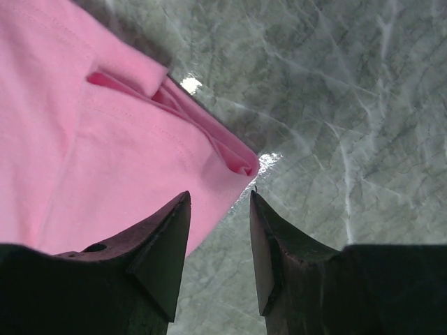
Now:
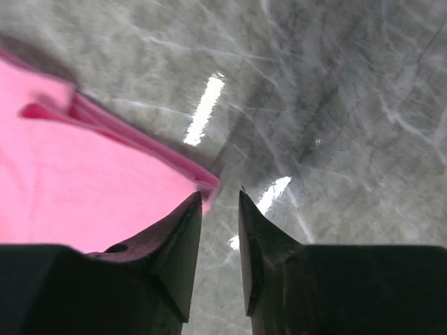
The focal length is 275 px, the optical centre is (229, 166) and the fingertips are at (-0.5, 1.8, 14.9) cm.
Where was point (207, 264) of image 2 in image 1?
[246, 257]
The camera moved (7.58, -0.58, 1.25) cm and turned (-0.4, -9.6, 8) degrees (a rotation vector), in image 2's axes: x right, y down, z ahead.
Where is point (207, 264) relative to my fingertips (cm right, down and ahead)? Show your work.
In image 1: (246, 257)
Lens distortion: small
With the camera's turn undone = (246, 257) rotated by (0.4, 9.6, -8) degrees = (306, 251)
Shift in x = 306 - 207 = 99 px
Pixels from centre = 306 - 229 = 77 px
Depth = (focal length * move right - pixels from centre * move ahead) / shift = (275 * 7.58 - 77 * 1.25) / 99 = (2084.5 - 96.25) / 99 = 1988.25 / 99 = 20.1 cm
Right of the camera = (x - centre x) * depth / focal length = (207 - 229) * 20.1 / 275 = -1.6 cm
Down from the camera = (y - centre y) * depth / focal length = (264 - 166) * 20.1 / 275 = 7.2 cm
Offset = (right, down, depth) - fingertips = (-1.6, 7.2, 20.1) - (-0.5, 1.8, 14.9) = (-1.1, 5.4, 5.2) cm
Would the fingertips close on that exact spot? no
